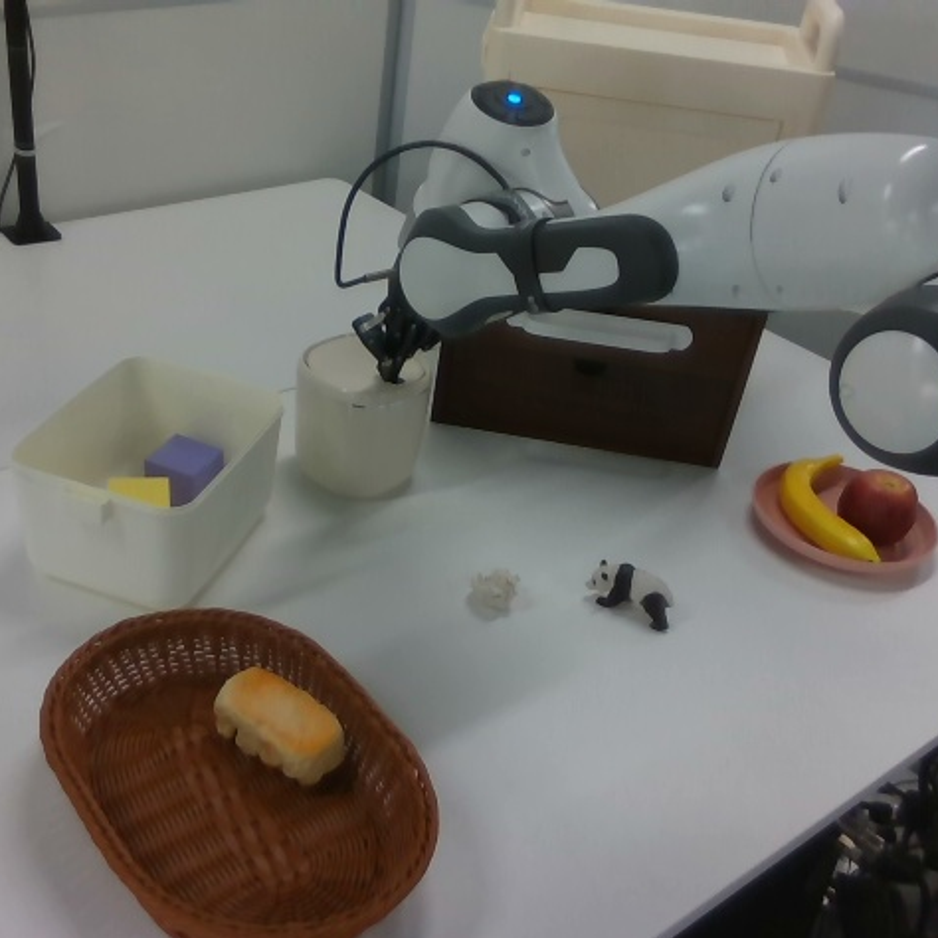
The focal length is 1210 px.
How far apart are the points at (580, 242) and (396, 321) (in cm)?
35.1
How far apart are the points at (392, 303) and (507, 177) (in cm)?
20.2
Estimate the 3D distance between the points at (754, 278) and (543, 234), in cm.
15.2
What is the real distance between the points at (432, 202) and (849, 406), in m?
0.47
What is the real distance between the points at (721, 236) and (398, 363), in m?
0.50
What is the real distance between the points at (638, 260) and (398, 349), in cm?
42.3
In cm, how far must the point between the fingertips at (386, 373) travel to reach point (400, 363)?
3.0
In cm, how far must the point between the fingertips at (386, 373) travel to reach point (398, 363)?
3.3
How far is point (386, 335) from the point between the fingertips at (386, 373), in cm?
6.0
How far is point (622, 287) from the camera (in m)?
0.81
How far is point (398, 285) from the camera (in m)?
1.12
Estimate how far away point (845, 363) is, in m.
0.67
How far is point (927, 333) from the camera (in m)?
0.63
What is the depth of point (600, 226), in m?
0.81
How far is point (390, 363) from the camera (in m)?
1.23
